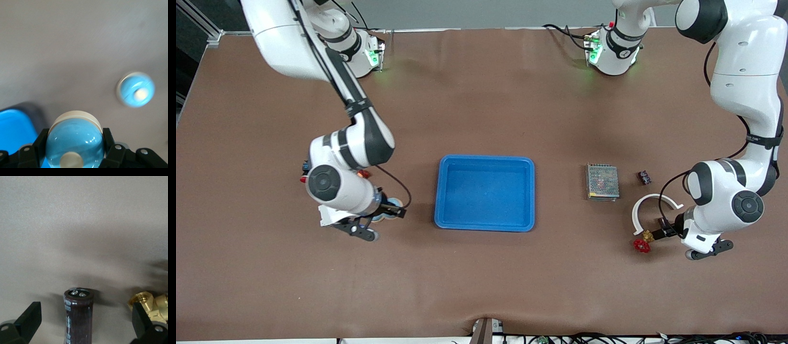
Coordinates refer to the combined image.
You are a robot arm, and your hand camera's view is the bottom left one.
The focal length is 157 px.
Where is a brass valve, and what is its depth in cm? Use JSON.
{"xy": [160, 303], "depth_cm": 14.3}
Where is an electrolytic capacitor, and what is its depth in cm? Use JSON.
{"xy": [78, 314], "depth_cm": 13.8}
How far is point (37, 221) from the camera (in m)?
0.158
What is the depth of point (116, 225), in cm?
15.6
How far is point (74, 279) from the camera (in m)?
0.165
